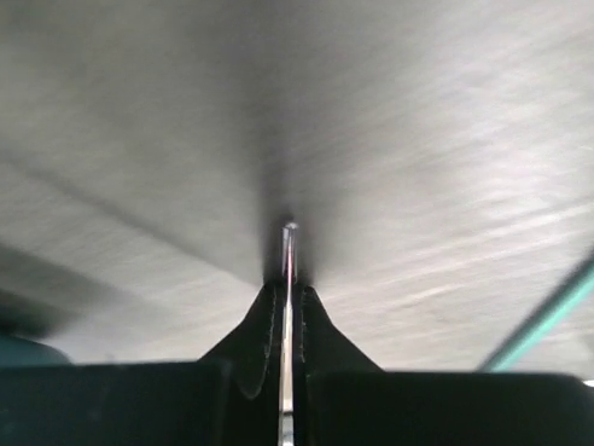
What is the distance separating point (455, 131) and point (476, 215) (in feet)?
0.103

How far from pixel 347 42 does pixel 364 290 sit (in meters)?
0.093

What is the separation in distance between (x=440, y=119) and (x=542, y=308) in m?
0.109

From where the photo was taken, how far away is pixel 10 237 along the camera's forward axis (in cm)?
12.2

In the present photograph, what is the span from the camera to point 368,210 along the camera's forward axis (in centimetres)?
10.9

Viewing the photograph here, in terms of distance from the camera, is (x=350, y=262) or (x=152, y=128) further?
(x=350, y=262)

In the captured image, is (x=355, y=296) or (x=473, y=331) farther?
(x=473, y=331)

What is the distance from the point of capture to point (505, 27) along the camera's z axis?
0.067 meters

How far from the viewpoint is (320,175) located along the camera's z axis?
0.320 feet

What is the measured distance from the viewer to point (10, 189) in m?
0.103

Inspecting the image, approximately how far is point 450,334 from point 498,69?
13.2 centimetres

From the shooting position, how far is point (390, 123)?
8.4cm

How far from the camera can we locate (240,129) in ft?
0.284

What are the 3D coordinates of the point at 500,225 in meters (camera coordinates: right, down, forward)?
(0.049, 0.001, 0.113)

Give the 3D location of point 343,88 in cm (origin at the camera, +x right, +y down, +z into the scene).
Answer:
(0.8, -2.2, 7.8)

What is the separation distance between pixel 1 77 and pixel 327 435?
77mm

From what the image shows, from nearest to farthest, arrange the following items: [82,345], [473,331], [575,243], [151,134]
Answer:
1. [151,134]
2. [575,243]
3. [473,331]
4. [82,345]

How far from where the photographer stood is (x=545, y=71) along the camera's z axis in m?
0.074

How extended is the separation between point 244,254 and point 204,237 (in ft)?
0.042

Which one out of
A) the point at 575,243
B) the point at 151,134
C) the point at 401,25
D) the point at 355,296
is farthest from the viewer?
the point at 355,296

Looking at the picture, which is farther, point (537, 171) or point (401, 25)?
point (537, 171)

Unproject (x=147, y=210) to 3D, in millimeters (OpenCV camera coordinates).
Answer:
(-35, -3, 110)

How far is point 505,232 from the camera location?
0.116 m
